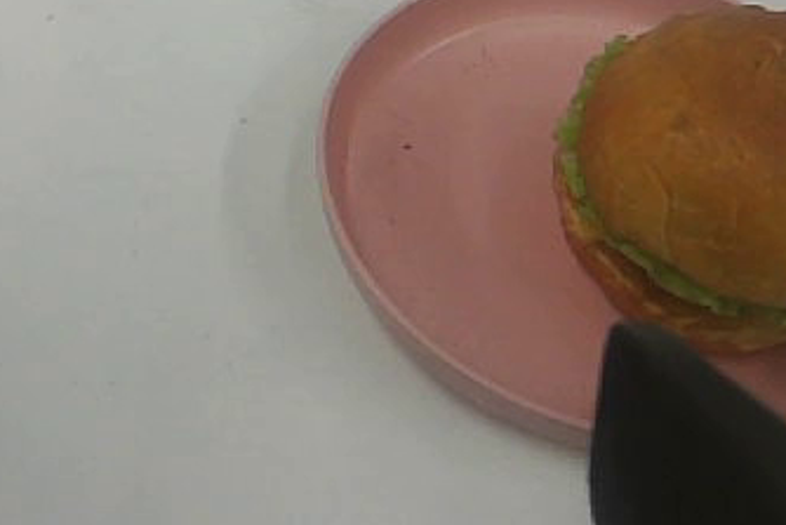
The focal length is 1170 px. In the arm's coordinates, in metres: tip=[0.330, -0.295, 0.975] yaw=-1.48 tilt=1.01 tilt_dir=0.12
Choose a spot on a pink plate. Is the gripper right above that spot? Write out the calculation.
Pink plate: pixel (438, 173)
Spot straight below the gripper: below the image
Error right in the image ≈ 0.056 m
Error up in the image ≈ 0.192 m
Image right, in the arm's axes = (cos(yaw), sin(yaw)) = (cos(-1.48), sin(-1.48)) = (0.091, -0.996)
Image up, in the arm's axes = (-sin(yaw), cos(yaw)) = (0.996, 0.091)
Move = error right × image right + error up × image up = 0.056 × (0.091, -0.996) + 0.192 × (0.996, 0.091) = (0.196, -0.038) m
New position = tip + move = (0.330, -0.295) + (0.196, -0.038) = (0.526, -0.333) m
Length of the move = √(0.196² + (-0.038)²) = 0.200 m
Lined up (within 0.02 m)? 0.200 ≥ 0.02, so no
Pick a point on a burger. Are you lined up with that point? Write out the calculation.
Burger: pixel (756, 173)
Spot straight below the gripper: below the image
Error right in the image ≈ 0.134 m
Error up in the image ≈ 0.136 m
Image right, in the arm's axes = (cos(yaw), sin(yaw)) = (cos(-1.48), sin(-1.48)) = (0.091, -0.996)
Image up, in the arm's axes = (-sin(yaw), cos(yaw)) = (0.996, 0.091)
Move = error right × image right + error up × image up = 0.134 × (0.091, -0.996) + 0.136 × (0.996, 0.091) = (0.148, -0.121) m
New position = tip + move = (0.330, -0.295) + (0.148, -0.121) = (0.478, -0.416) m
Length of the move = √(0.148² + (-0.121)²) = 0.191 m
Lined up (within 0.02 m)? 0.191 ≥ 0.02, so no
